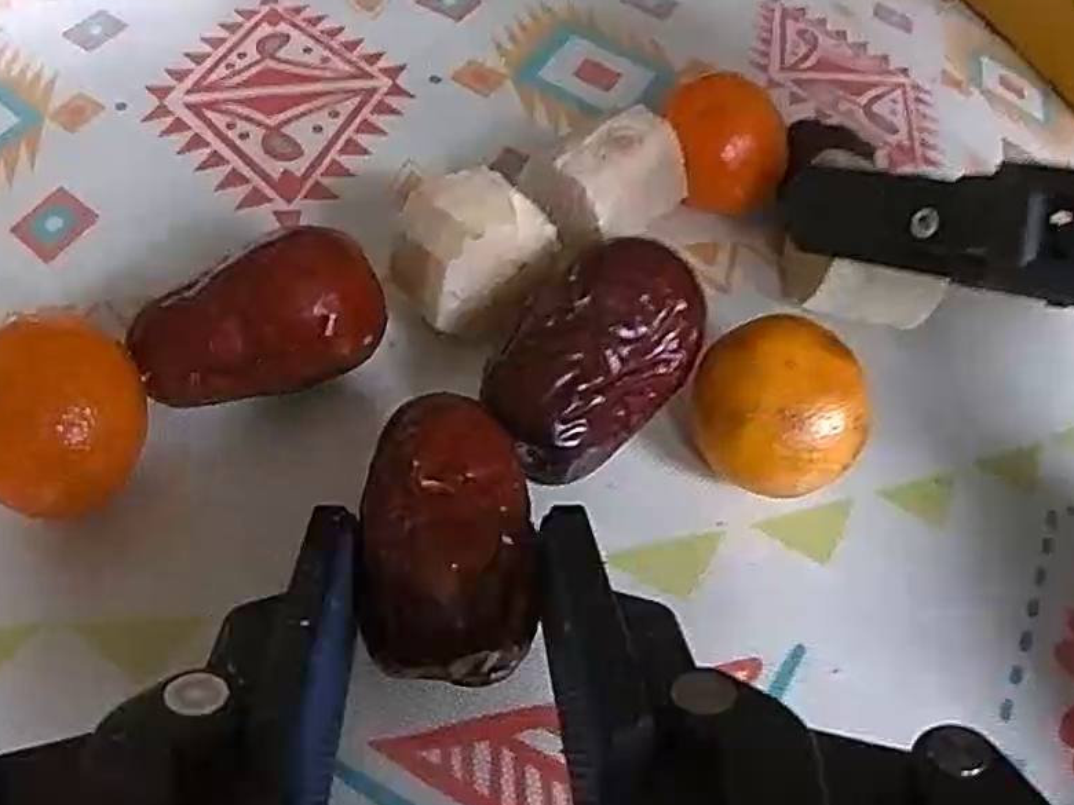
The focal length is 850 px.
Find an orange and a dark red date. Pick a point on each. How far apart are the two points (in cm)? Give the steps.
Orange: at (53, 424), depth ~ 11.8 cm
Dark red date: at (603, 343), depth ~ 13.9 cm
Difference across the image ~ 8.7 cm
Depth difference = 13.9 - 11.8 = 2.1 cm
Distance = sqrt(difference across the image**2 + depth difference**2) = sqrt(8.7**2 + 2.1**2) = 8.9 cm
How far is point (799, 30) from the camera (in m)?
0.274
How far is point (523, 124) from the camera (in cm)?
21.9
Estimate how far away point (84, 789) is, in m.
0.061
